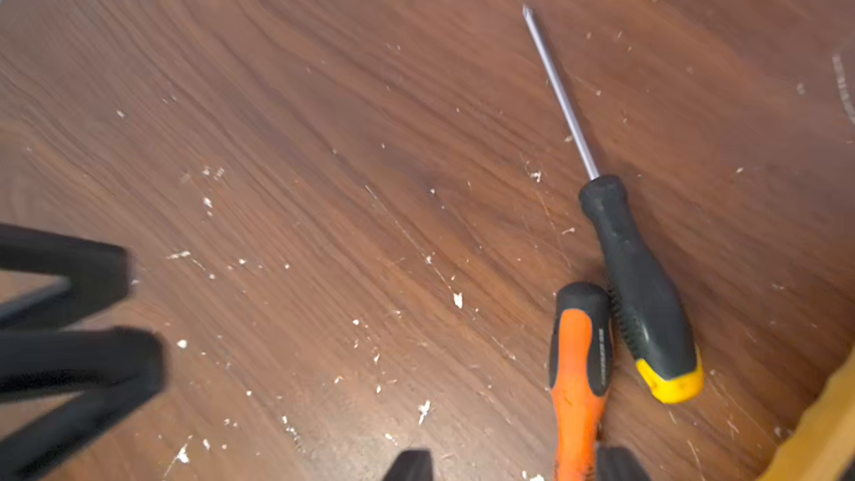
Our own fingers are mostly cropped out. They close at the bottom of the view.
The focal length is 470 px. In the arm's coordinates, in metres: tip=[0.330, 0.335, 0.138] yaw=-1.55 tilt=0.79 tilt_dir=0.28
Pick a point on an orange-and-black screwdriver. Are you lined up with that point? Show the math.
Orange-and-black screwdriver: pixel (577, 405)
Where the gripper would land if lowered vertically: (558, 423)
Error right in the picture ≈ 0.008 m
Error up in the picture ≈ 0.007 m
Picture right, in the arm's axes = (cos(yaw), sin(yaw)) = (cos(-1.55), sin(-1.55)) = (0.021, -1.000)
Picture up, in the arm's axes = (-sin(yaw), cos(yaw)) = (1.000, 0.021)
Move = error right × picture right + error up × picture up = 0.008 × (0.021, -1.000) + 0.007 × (1.000, 0.021) = (0.007, -0.008) m
Goal = tip + move = (0.330, 0.335) + (0.007, -0.008) = (0.337, 0.327) m
Length of the move = √(0.007² + (-0.008)²) = 0.011 m
Lined up (within 0.02 m)? 0.011 < 0.02, so yes
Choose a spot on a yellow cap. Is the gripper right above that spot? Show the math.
Yellow cap: pixel (679, 388)
Where the gripper would land if lowered vertically: (558, 423)
Error right in the picture ≈ 0.045 m
Error up in the picture ≈ 0.013 m
Picture right, in the arm's axes = (cos(yaw), sin(yaw)) = (cos(-1.55), sin(-1.55)) = (0.021, -1.000)
Picture up, in the arm's axes = (-sin(yaw), cos(yaw)) = (1.000, 0.021)
Move = error right × picture right + error up × picture up = 0.045 × (0.021, -1.000) + 0.013 × (1.000, 0.021) = (0.014, -0.045) m
Goal = tip + move = (0.330, 0.335) + (0.014, -0.045) = (0.344, 0.290) m
Length of the move = √(0.014² + (-0.045)²) = 0.047 m
Lined up (within 0.02 m)? 0.047 ≥ 0.02, so no
